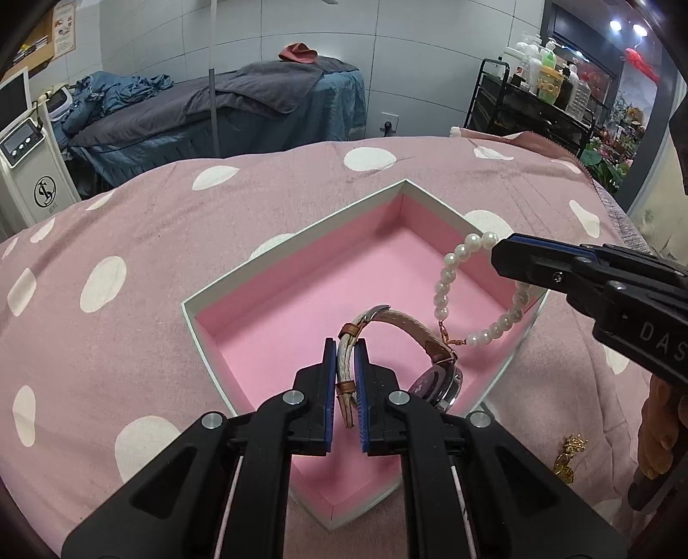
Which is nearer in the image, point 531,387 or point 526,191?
point 531,387

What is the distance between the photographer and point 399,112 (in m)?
1.106

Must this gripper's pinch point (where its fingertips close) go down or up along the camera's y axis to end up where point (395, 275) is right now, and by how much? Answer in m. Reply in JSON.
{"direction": "up", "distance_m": 0.036}

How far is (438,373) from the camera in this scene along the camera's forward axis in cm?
11.8

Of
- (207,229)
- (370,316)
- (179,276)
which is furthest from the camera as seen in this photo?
(207,229)

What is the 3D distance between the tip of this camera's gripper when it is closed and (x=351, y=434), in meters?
0.061

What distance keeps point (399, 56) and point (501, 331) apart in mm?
1291

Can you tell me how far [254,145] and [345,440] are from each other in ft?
2.540

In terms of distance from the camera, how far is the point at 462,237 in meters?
0.193

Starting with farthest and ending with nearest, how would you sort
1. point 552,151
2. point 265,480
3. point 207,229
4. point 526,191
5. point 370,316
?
point 552,151 → point 526,191 → point 207,229 → point 370,316 → point 265,480

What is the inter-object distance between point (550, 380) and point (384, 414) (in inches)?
6.70

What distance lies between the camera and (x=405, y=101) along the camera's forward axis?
105.1cm

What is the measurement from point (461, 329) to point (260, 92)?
0.716 metres

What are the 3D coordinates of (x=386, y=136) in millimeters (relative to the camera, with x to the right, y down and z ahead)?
(222, -734, 1222)

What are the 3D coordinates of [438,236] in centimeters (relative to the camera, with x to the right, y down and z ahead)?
(8.2, -3.5, 21.5)

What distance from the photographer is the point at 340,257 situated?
0.218 m

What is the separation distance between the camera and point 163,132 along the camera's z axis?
0.663 metres

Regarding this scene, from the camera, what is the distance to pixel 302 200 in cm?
26.4

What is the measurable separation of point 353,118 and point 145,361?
961mm

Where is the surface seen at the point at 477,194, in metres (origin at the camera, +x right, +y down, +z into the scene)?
(0.160, -0.099, 0.274)

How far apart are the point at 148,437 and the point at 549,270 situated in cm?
24.5

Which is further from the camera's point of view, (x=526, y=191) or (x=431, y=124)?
(x=431, y=124)

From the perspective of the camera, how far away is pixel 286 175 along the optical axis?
0.294m

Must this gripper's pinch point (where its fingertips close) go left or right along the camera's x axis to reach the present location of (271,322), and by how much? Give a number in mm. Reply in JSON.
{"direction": "left", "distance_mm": 52}

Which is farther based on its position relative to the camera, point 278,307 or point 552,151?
point 552,151

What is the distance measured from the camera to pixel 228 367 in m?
0.157

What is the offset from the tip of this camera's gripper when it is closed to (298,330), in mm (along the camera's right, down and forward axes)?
(-31, 3, 51)
